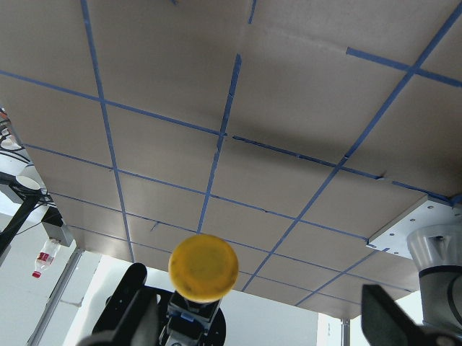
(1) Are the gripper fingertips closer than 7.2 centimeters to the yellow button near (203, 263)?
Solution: yes
